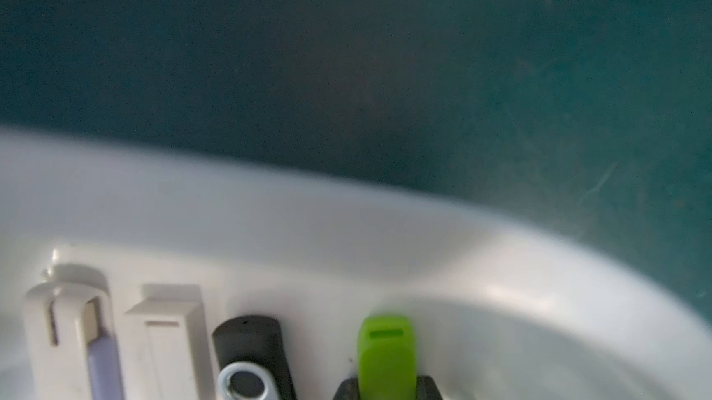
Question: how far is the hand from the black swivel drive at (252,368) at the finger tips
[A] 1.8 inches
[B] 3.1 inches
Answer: [A] 1.8 inches

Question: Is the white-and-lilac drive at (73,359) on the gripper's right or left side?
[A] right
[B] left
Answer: [B] left

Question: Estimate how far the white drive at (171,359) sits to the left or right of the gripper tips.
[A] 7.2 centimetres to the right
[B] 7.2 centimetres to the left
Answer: [B] 7.2 centimetres to the left

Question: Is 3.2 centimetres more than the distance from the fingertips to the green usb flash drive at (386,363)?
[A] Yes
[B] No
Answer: [A] Yes

